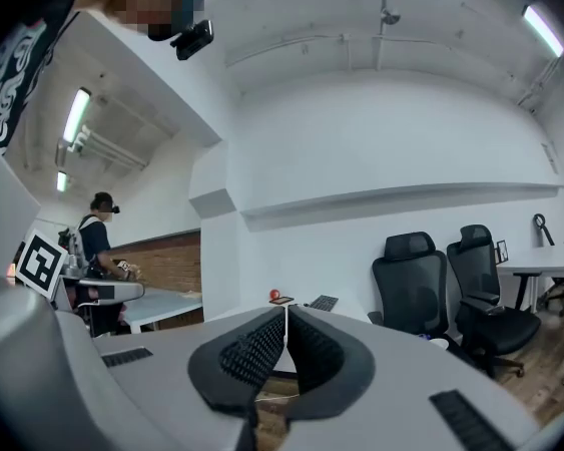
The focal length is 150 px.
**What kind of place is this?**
An indoor office or lab

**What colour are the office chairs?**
Black

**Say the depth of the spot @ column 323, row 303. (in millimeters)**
909 mm

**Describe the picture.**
A wide-angle view past dark gripper fingers shows a white-walled room with two office chairs on the right and a person wearing a headset standing on the left.

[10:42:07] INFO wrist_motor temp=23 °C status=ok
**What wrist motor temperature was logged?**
23 °C

